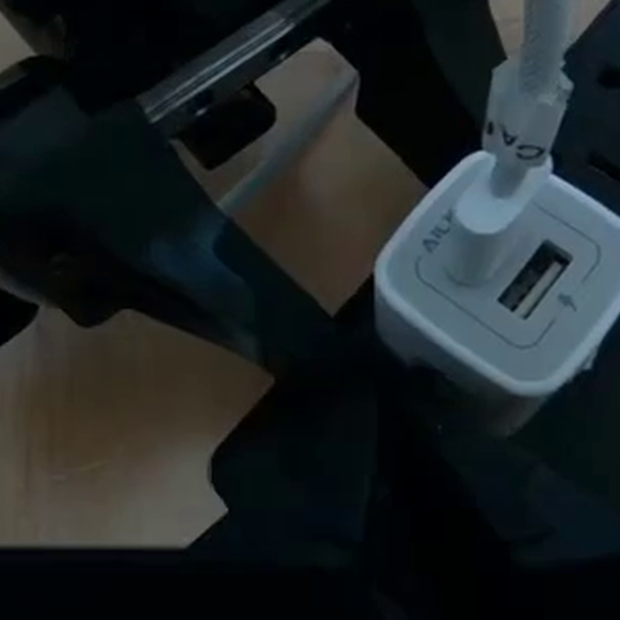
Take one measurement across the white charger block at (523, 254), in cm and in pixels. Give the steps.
Physical size ≈ 3.6 cm
Edges: (440, 370), (572, 186)
Size in pixels = √((572 − 440)² + (370 − 186)²) = 226 px
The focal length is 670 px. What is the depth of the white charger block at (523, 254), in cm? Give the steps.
Depth = focal length × physical size / size in pixels = 670 × 3.6 / 226 = 10.7 cm
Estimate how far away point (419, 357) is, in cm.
10.7
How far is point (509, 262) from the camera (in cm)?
10.3
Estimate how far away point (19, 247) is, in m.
0.11
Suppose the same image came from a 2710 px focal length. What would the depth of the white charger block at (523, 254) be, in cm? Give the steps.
Depth = focal length × physical size / size in pixels = 2710 × 3.6 / 226 = 43.2 cm
